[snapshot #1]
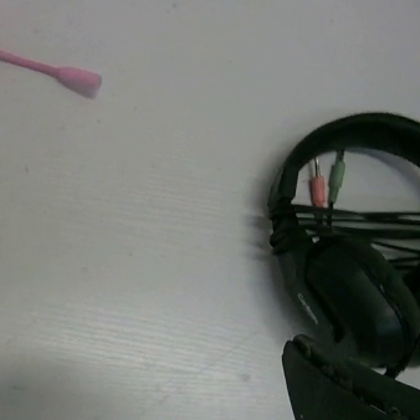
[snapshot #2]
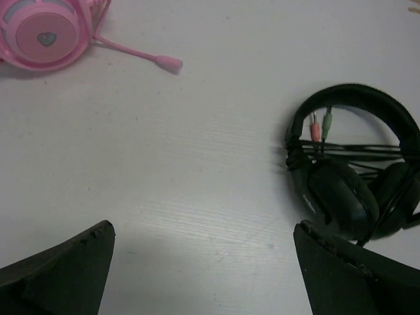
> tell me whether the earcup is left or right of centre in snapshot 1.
right
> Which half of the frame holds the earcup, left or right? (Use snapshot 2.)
right
